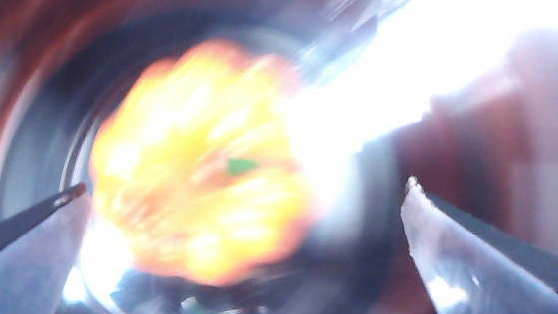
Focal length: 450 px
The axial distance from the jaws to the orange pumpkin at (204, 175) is 0.005m.
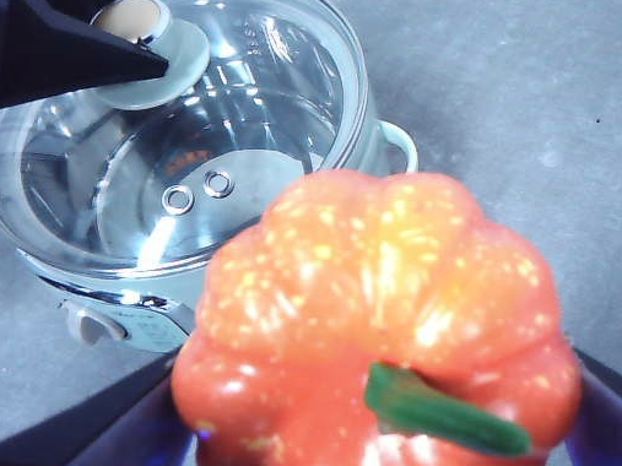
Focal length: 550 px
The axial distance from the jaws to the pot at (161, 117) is 0.331m.
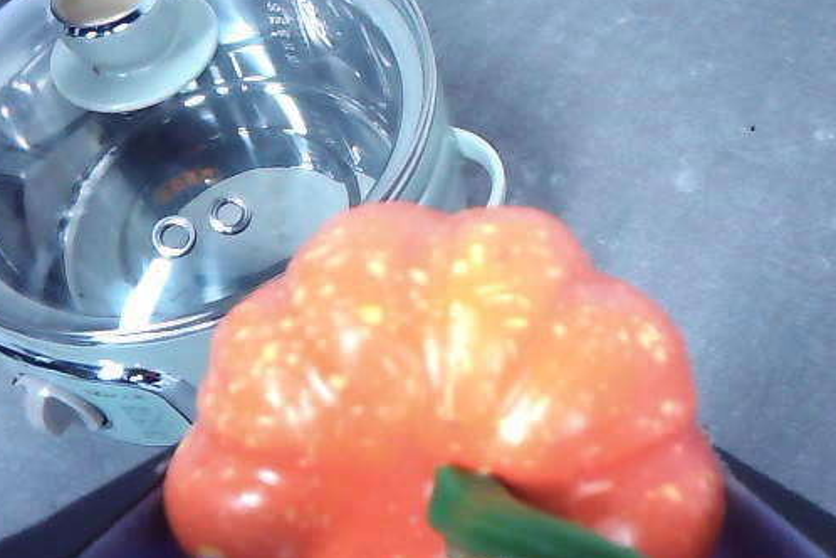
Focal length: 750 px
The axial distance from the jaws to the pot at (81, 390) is 0.164m.
